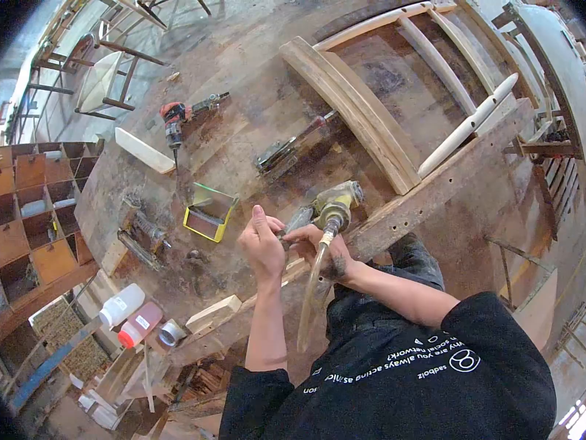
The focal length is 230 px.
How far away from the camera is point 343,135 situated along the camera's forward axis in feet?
1.727

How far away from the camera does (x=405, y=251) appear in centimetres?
65.3

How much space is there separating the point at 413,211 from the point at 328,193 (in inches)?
8.22

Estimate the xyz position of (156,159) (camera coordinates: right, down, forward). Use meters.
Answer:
(-0.405, -0.184, 0.560)

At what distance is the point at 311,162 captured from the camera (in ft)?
1.795

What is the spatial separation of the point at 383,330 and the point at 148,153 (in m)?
0.757

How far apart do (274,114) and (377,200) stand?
1.143ft

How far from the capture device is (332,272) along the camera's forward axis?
36.9 cm

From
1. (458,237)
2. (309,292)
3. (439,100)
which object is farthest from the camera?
(458,237)

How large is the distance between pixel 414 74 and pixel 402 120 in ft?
0.554

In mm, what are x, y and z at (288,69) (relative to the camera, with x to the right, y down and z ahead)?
(-16, -406, 507)

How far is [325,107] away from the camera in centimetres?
52.0

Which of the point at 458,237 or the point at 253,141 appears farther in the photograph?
the point at 458,237

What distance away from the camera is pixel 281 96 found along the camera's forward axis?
1.712ft

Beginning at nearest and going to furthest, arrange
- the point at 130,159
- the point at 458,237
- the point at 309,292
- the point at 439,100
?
the point at 309,292 < the point at 439,100 < the point at 130,159 < the point at 458,237

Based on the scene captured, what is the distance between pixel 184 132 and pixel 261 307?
514mm

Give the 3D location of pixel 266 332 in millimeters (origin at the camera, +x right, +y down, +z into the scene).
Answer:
(-48, 197, 357)

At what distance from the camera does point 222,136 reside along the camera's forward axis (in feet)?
1.814

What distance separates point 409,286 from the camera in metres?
0.345

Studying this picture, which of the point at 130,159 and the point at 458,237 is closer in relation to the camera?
the point at 130,159

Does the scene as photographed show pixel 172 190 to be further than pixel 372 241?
Yes

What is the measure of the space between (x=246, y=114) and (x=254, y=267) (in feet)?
1.307

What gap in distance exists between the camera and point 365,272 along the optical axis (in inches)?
14.99
